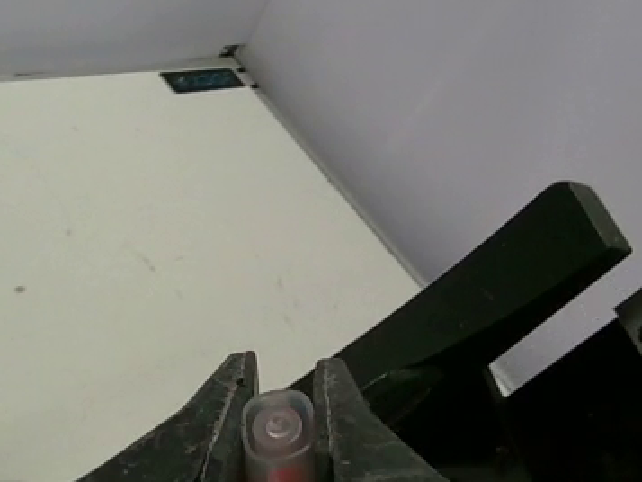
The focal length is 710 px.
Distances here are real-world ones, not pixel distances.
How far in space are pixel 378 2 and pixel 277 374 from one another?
435 mm

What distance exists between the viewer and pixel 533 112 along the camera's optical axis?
709 mm

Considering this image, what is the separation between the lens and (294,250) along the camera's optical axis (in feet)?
2.305

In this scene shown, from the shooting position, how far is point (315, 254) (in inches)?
28.12

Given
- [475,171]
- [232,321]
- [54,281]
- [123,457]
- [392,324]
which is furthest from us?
[475,171]

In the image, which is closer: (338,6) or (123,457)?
(123,457)

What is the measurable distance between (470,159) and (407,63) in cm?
12.6

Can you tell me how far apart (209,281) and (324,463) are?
1.784 ft

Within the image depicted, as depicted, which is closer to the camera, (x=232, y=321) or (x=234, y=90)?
(x=232, y=321)

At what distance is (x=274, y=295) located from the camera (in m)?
0.649

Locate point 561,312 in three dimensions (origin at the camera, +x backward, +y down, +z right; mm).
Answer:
(-734, 74, 251)

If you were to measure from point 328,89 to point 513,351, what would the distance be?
1.235 feet

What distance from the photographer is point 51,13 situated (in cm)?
68.7

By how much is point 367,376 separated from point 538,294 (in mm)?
43

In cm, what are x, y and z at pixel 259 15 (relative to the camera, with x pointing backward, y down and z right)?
(-90.0, -28.0, -7.6)

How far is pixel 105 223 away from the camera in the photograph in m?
0.606

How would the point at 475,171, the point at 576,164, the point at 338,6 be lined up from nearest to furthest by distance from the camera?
the point at 576,164 < the point at 475,171 < the point at 338,6

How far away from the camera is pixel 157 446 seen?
0.093 metres

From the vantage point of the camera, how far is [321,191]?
0.791 meters

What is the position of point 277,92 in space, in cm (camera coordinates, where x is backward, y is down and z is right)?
(-91.4, -18.7, -5.5)

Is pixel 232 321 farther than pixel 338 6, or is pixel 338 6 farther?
pixel 338 6

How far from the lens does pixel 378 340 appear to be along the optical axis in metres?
0.168

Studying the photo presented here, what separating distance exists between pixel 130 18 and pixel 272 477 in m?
0.727
